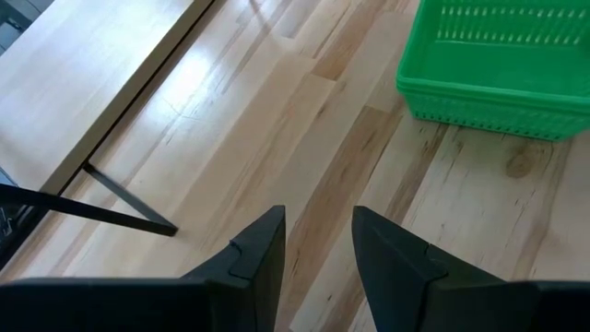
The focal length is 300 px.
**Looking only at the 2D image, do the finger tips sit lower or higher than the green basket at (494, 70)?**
lower

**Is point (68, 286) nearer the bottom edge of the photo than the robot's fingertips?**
yes

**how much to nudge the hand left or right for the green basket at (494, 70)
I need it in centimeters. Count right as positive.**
18

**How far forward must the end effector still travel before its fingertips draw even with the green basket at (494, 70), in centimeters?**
21

